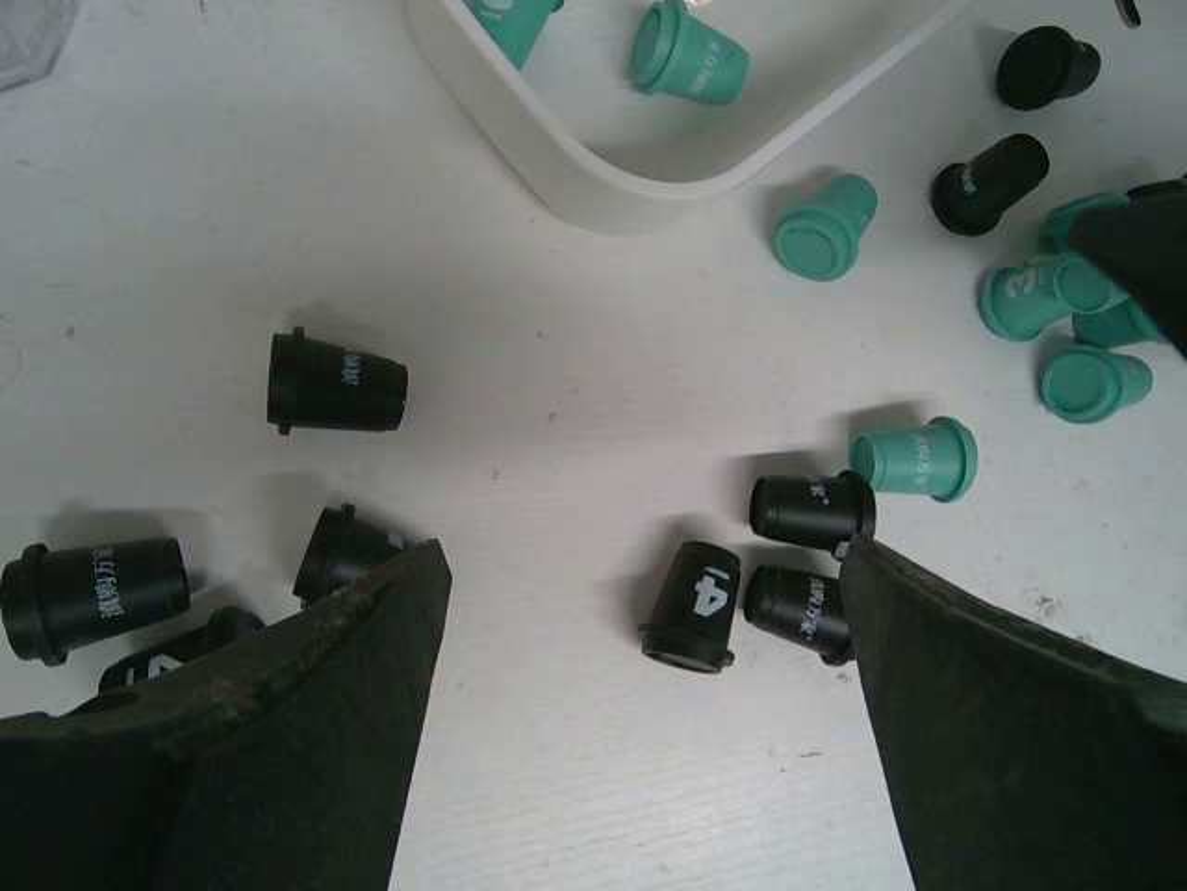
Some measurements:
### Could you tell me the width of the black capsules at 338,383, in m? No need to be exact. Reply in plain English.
To fit around the black capsules at 338,383, the fingers should spread 0.03 metres.

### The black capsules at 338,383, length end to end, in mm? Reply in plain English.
The true length of the black capsules at 338,383, not its pixel size, is 43 millimetres.

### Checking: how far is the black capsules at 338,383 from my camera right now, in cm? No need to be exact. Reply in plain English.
The range from the camera to the black capsules at 338,383 is 23 centimetres.

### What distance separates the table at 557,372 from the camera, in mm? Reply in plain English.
Looking through the camera, the table at 557,372 is about 286 millimetres away.

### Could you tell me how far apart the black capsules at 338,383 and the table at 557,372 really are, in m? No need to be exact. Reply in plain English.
Between the black capsules at 338,383 and the table at 557,372, the distance is 0.09 metres.

